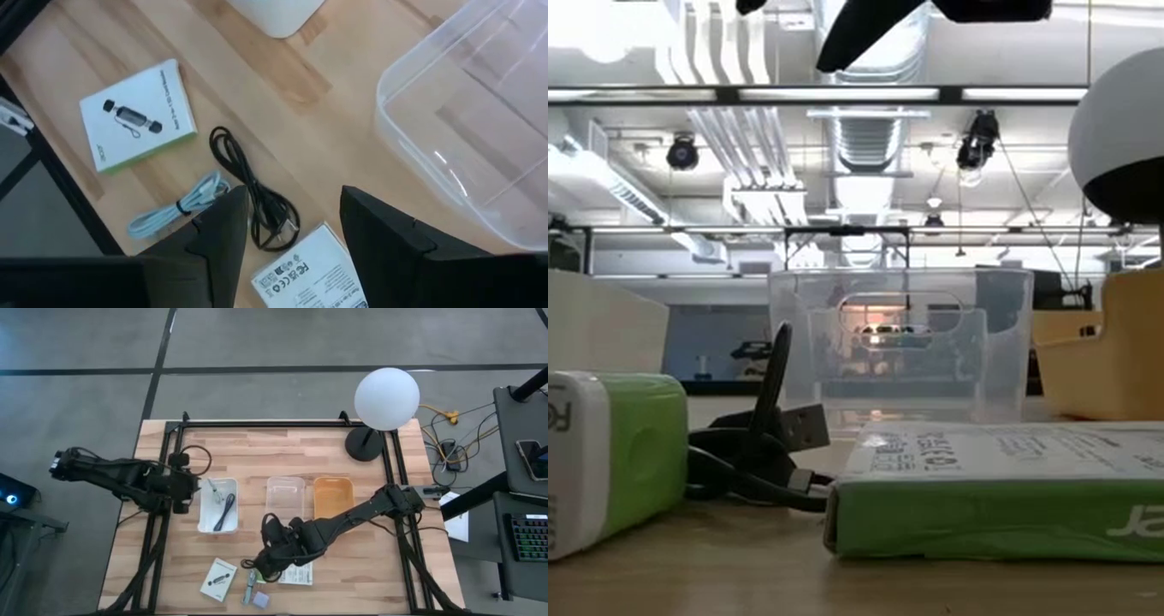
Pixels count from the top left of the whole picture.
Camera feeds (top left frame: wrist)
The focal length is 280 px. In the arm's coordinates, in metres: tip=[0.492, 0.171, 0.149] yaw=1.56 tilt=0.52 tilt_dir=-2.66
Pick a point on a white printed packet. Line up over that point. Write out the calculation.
White printed packet: at (313, 269)
Spot straight below the gripper: (328, 189)
Error right in the picture ≈ -0.013 m
Error up in the picture ≈ -0.068 m
Picture right, in the arm's axes = (cos(yaw), sin(yaw)) = (cos(1.56), sin(1.56)) = (0.011, 1.000)
Picture up, in the arm's axes = (-sin(yaw), cos(yaw)) = (-1.000, 0.011)
Move = error right · picture right + error up · picture up = -0.013 · (0.011, 1.000) + (-0.068) · (-1.000, 0.011) = (0.068, -0.014) m
Goal = tip + move = (0.492, 0.171) + (0.068, -0.014) = (0.560, 0.157) m
Distance to move = √(0.068² + (-0.014)²) = 0.069 m
Already lined up (within 0.02 m)? 0.069 ≥ 0.02, so no
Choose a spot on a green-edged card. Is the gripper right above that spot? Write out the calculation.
Green-edged card: at (140, 109)
Spot straight below the gripper: (328, 189)
Error right in the picture ≈ -0.188 m
Error up in the picture ≈ 0.082 m
Picture right, in the arm's axes = (cos(yaw), sin(yaw)) = (cos(1.56), sin(1.56)) = (0.011, 1.000)
Picture up, in the arm's axes = (-sin(yaw), cos(yaw)) = (-1.000, 0.011)
Move = error right · picture right + error up · picture up = -0.188 · (0.011, 1.000) + 0.082 · (-1.000, 0.011) = (-0.084, -0.187) m
Goal = tip + move = (0.492, 0.171) + (-0.084, -0.187) = (0.408, -0.016) m
Distance to move = √((-0.084)² + (-0.187)²) = 0.205 m
Lined up (within 0.02 m)? 0.205 ≥ 0.02, so no
